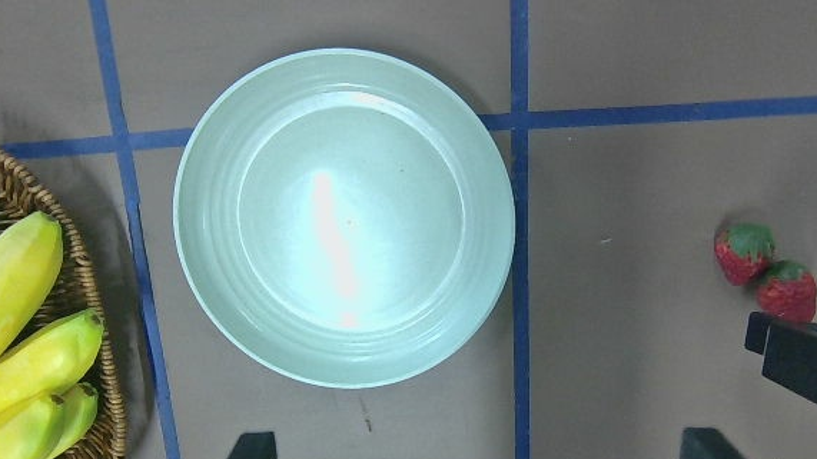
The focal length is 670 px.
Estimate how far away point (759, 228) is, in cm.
38.5
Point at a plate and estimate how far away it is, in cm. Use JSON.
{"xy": [346, 225], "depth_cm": 39.9}
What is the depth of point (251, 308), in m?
0.407
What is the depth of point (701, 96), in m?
0.377
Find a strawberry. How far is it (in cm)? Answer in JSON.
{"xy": [787, 289], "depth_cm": 38.1}
